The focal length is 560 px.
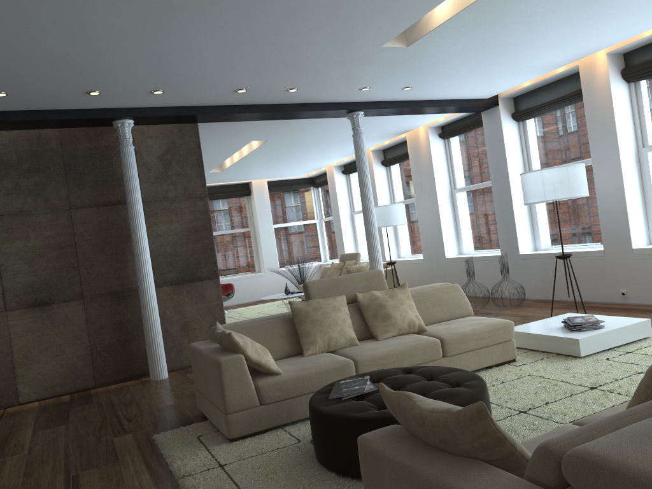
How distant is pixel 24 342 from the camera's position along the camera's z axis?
5975 millimetres

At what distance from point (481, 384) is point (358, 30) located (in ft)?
10.2

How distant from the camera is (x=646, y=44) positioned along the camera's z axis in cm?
649

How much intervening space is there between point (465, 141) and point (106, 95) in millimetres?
6126

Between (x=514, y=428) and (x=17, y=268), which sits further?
(x=17, y=268)

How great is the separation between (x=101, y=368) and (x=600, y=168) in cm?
633

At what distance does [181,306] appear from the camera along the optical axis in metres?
6.67

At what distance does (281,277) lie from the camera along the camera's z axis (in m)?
14.4

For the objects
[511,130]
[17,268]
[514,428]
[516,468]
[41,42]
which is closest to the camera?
[516,468]

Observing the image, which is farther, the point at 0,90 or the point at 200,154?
the point at 200,154

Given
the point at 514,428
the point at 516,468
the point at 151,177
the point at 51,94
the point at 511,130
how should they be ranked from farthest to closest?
the point at 511,130 → the point at 151,177 → the point at 51,94 → the point at 514,428 → the point at 516,468

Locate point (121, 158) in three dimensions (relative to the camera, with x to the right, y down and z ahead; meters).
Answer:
(-2.27, -0.95, 6.26)

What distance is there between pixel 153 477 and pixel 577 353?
3400mm

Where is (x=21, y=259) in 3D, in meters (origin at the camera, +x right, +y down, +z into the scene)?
(-3.23, 0.16, 6.01)

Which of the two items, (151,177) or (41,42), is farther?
(151,177)

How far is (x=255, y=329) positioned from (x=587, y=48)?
4877mm

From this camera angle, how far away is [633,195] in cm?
673

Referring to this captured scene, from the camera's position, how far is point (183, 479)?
128 inches

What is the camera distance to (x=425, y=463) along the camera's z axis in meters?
1.66

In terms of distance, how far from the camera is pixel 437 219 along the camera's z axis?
1003 centimetres

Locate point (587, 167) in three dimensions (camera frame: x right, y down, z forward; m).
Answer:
(3.46, -1.03, 7.49)

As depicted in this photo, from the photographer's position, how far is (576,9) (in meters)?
5.02

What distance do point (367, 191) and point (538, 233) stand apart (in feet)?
9.24
